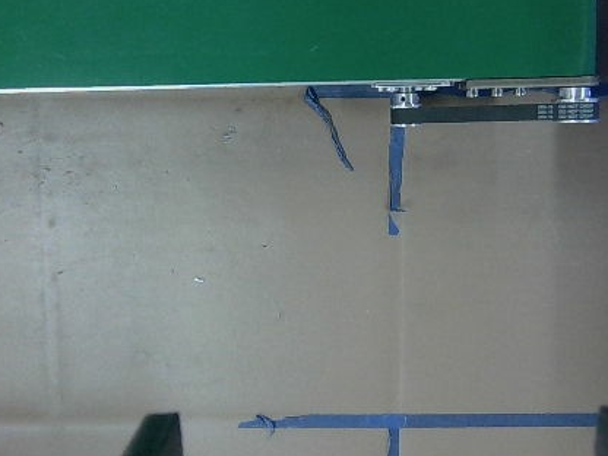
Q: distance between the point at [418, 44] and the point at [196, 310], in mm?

243

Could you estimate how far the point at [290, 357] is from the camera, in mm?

498

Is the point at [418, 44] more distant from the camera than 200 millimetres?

yep

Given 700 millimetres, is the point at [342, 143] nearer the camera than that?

yep

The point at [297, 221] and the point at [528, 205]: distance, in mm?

163

